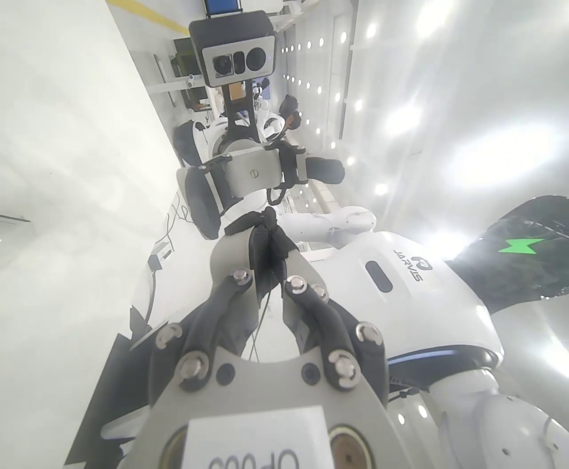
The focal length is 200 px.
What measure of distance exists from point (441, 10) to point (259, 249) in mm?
5356

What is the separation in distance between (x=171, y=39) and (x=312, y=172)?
3.50m

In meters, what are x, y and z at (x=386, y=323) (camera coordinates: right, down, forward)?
(0.188, 0.151, 0.331)

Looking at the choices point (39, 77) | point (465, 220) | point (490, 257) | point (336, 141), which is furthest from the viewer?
point (336, 141)

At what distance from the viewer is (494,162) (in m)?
2.96

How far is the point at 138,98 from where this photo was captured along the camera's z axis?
1.711ft

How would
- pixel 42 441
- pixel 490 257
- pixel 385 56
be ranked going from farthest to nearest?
pixel 385 56
pixel 490 257
pixel 42 441

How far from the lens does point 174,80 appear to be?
2267 millimetres

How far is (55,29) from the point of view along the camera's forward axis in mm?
317

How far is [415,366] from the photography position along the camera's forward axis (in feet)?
1.05

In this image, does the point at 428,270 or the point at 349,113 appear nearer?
the point at 428,270

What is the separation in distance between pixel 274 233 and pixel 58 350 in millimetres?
325

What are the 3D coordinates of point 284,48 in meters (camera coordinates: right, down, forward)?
(0.330, -5.535, 5.949)

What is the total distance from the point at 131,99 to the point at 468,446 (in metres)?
0.90

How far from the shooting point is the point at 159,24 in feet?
7.15

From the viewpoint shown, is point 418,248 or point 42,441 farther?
point 418,248

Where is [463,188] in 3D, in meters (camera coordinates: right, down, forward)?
(3.254, -0.760, 3.392)

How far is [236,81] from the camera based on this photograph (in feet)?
0.60

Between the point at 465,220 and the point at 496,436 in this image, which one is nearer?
the point at 496,436

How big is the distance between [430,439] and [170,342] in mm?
4963

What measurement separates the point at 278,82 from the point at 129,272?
7.48m

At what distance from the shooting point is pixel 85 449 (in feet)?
1.61

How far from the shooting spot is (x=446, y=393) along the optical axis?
318 millimetres
